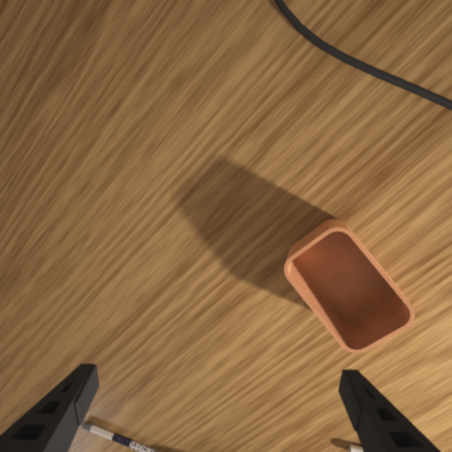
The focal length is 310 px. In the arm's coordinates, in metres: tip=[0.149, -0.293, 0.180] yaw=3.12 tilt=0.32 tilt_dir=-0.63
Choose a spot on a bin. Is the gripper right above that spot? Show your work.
Bin: at (347, 287)
Spot straight below the gripper: (280, 245)
Offset right in the picture ~ 0.065 m
Offset up in the picture ~ -0.035 m
Picture right, in the arm's axes = (cos(yaw), sin(yaw)) = (cos(3.12), sin(3.12)) = (-1.000, 0.022)
Picture up, in the arm's axes = (-sin(yaw), cos(yaw)) = (-0.022, -1.000)
Move = offset right * picture right + offset up * picture up = 0.065 * (-1.000, 0.022) + (-0.035) * (-0.022, -1.000) = (-0.064, 0.036) m
New position = tip + move = (0.149, -0.293) + (-0.064, 0.036) = (0.085, -0.257) m
Length of the move = sqrt((-0.064)**2 + 0.036**2) = 0.073 m
Lined up (within 0.02 m)? 0.073 >= 0.02, so no
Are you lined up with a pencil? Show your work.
Pencil: at (117, 437)
Spot straight below the gripper: (280, 245)
Offset right in the picture ~ -0.187 m
Offset up in the picture ~ -0.261 m
Picture right, in the arm's axes = (cos(yaw), sin(yaw)) = (cos(3.12), sin(3.12)) = (-1.000, 0.022)
Picture up, in the arm's axes = (-sin(yaw), cos(yaw)) = (-0.022, -1.000)
Move = offset right * picture right + offset up * picture up = -0.187 * (-1.000, 0.022) + (-0.261) * (-0.022, -1.000) = (0.193, 0.257) m
New position = tip + move = (0.149, -0.293) + (0.193, 0.257) = (0.342, -0.036) m
Length of the move = sqrt(0.193**2 + 0.257**2) = 0.321 m
Lined up (within 0.02 m)? 0.321 >= 0.02, so no
